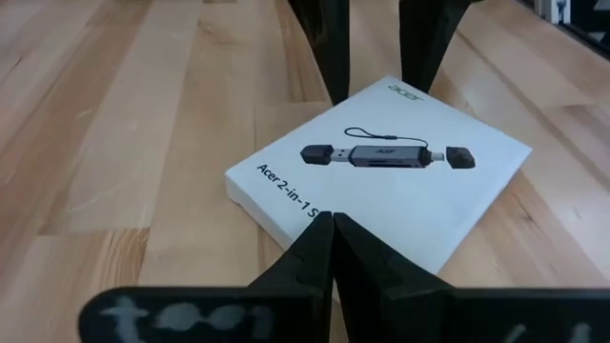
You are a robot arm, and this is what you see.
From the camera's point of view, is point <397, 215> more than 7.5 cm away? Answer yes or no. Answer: yes
